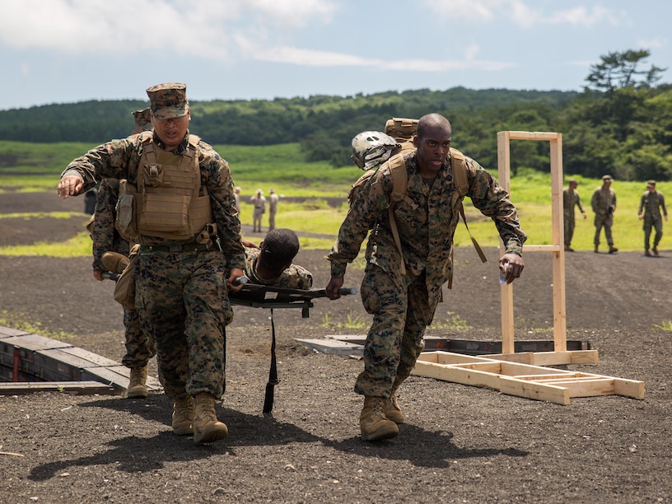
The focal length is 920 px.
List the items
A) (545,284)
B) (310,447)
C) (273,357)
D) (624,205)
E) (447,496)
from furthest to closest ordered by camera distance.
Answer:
(624,205) → (545,284) → (273,357) → (310,447) → (447,496)

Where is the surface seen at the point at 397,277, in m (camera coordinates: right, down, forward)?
(0.42, 0.17, 6.30)

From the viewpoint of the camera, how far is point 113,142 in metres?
6.22

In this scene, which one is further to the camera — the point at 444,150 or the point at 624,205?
the point at 624,205

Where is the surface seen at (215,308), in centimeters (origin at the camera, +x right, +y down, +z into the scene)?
(-80, 37, 616)

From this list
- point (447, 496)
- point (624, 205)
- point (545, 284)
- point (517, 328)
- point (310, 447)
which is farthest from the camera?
point (624, 205)

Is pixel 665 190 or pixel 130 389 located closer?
pixel 130 389

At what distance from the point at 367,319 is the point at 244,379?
6.49 meters

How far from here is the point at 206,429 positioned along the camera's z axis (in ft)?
19.4

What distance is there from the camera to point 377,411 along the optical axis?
628 centimetres

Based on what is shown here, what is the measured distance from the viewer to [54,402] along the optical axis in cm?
763

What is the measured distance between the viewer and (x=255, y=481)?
17.3 feet

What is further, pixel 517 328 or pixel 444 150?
pixel 517 328

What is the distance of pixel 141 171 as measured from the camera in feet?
20.1

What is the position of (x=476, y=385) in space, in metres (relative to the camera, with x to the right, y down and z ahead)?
(1.27, 1.21, 8.27)

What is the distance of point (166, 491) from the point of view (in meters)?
5.08

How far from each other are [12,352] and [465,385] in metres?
4.79

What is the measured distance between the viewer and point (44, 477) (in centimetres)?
539

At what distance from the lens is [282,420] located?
22.9 ft

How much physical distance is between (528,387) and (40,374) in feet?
16.1

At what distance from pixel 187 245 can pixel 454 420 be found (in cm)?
241

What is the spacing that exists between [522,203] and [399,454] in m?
44.3

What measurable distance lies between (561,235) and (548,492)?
497cm
